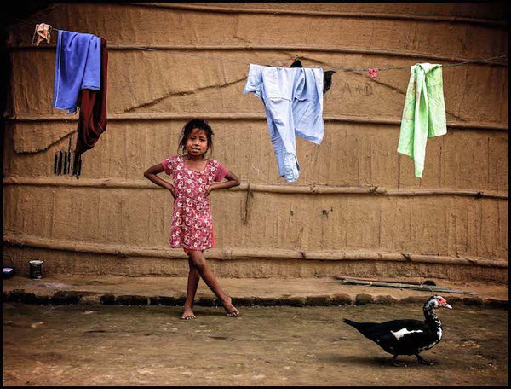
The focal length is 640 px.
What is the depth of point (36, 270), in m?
6.762
